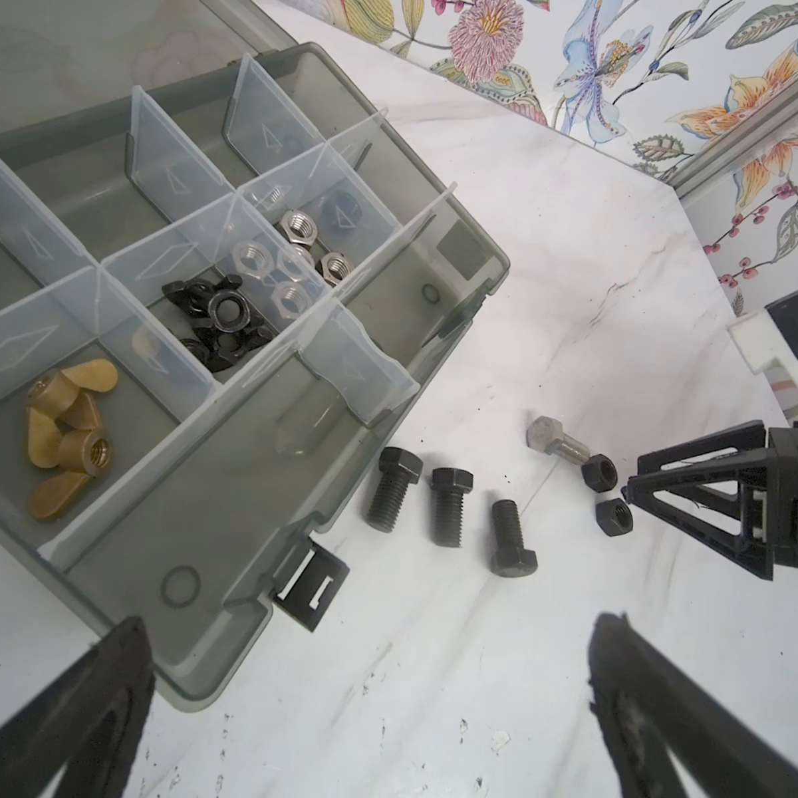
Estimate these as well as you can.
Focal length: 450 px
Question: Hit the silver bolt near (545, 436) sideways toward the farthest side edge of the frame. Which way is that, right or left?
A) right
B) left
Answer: B) left

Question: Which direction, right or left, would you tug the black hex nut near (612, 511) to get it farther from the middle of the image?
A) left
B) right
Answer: B) right

